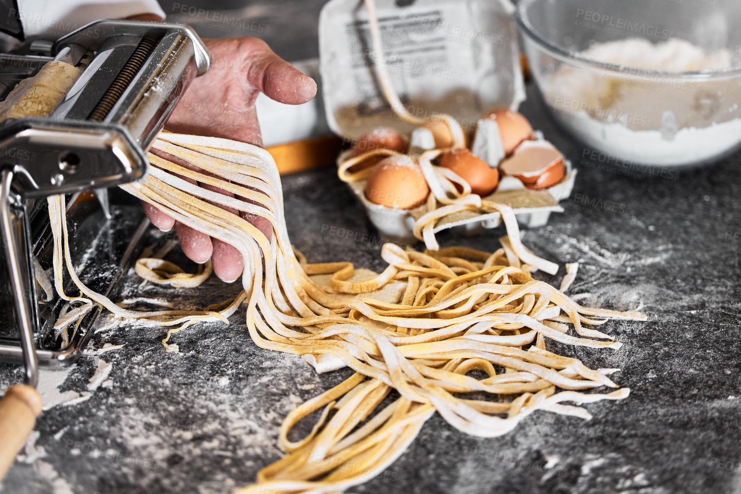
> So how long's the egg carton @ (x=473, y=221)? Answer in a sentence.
I'd guess 5.8 inches.
